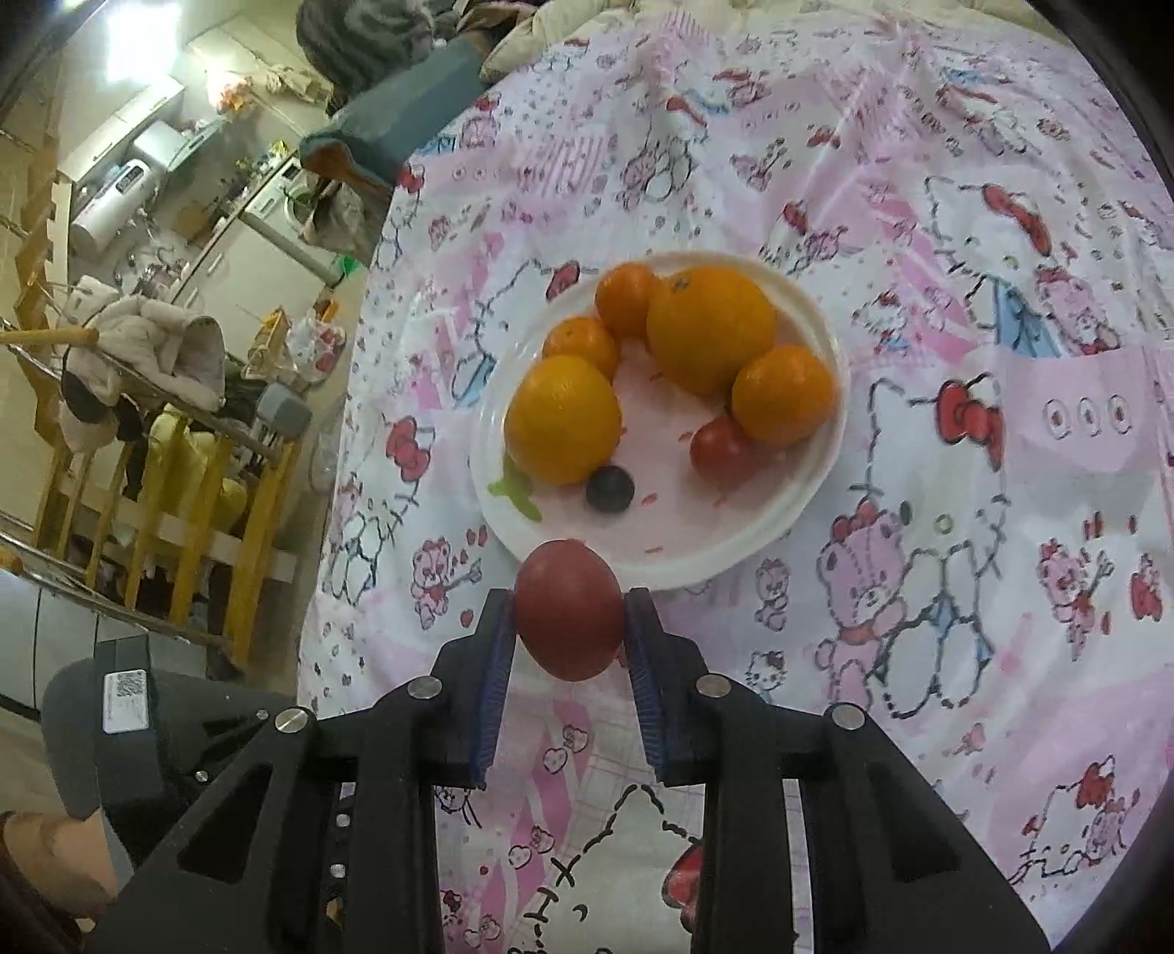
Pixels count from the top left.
Depth to the small red tomato at x=723, y=446, please. In inches, please.

7.1 inches

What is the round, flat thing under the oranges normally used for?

Holding or serving food

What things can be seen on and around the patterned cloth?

A plate with orange citrus fruits, a small dark round fruit and a small red fruit, plus a black gripper holding another red fruit.

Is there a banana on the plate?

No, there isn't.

gripper aperture needed for the dark berry at x=611, y=486? In inches, please.

1.0 inches

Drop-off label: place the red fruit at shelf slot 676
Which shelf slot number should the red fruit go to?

Slot 676

